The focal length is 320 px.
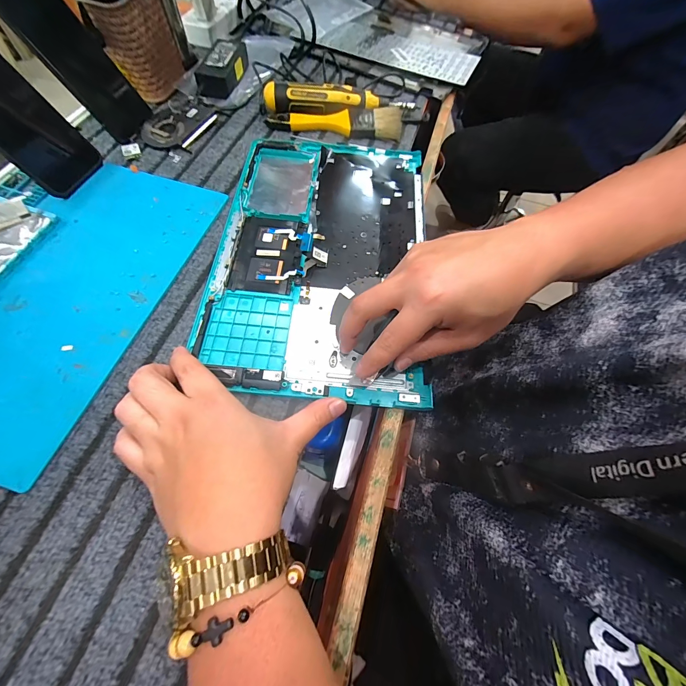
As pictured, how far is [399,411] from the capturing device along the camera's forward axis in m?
0.29

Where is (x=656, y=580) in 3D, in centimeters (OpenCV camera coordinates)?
(13.5, 10.2, 13.7)

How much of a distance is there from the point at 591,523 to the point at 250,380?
9.97 inches

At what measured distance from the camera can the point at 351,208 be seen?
1.285 ft

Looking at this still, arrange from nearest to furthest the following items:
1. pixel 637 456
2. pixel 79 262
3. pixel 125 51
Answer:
1. pixel 637 456
2. pixel 79 262
3. pixel 125 51

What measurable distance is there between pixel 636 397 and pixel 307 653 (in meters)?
0.24

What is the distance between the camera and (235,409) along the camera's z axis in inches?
9.05

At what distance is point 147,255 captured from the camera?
0.34 m

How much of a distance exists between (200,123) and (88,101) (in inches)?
5.05

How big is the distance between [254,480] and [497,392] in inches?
8.32

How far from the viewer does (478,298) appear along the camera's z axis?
0.23m

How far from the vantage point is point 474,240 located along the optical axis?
0.824 feet

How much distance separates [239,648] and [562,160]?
1.14 meters

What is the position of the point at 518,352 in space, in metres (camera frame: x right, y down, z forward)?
(0.167, 0.009, 0.303)

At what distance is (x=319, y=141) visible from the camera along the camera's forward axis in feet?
1.45

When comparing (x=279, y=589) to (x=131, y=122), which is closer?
(x=279, y=589)

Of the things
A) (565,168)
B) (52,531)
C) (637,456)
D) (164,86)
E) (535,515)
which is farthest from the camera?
(565,168)

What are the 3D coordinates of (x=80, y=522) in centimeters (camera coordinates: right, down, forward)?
(-19.7, 13.4, 23.7)

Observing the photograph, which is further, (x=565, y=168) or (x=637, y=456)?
(x=565, y=168)

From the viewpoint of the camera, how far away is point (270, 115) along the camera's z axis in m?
0.47

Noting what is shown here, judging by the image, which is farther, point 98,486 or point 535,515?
point 98,486

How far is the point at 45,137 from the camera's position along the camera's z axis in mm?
357

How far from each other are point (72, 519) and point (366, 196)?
1.395 feet
